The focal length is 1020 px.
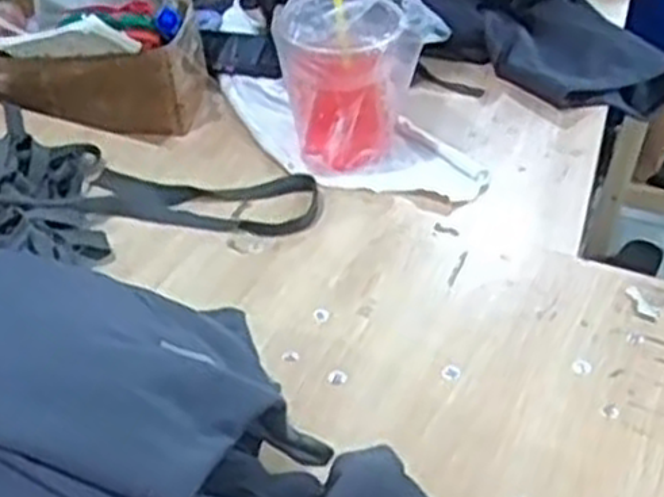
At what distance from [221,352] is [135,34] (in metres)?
0.453

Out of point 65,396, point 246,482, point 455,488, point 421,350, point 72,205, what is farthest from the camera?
point 72,205

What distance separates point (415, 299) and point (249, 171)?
0.733 ft

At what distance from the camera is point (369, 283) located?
77.3 centimetres

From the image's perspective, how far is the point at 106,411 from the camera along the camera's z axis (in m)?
0.440

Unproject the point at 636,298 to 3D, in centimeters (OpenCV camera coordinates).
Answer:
(22.2, 3.6, 74.7)

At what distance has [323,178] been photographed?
0.935 metres

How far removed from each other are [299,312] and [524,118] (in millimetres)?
370

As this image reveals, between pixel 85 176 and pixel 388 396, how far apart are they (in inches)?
13.82

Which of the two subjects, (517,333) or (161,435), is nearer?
(161,435)

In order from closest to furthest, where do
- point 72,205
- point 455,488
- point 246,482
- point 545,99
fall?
point 246,482, point 455,488, point 72,205, point 545,99

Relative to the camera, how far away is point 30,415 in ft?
1.426

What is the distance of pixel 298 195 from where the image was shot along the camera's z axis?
84.7 centimetres

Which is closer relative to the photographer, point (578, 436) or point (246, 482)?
point (246, 482)

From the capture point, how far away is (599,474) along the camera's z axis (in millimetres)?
638

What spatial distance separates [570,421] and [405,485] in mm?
167

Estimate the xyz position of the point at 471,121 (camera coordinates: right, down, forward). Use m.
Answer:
(0.137, -0.125, 0.996)

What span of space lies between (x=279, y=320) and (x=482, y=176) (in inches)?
10.91

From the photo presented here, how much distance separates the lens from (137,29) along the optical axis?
0.924 m

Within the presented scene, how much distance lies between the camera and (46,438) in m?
0.430

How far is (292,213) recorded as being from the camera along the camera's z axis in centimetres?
82.1

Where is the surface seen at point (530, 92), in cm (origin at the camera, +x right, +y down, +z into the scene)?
(20.1, -15.7, 102.1)

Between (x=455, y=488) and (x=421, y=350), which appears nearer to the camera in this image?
(x=455, y=488)
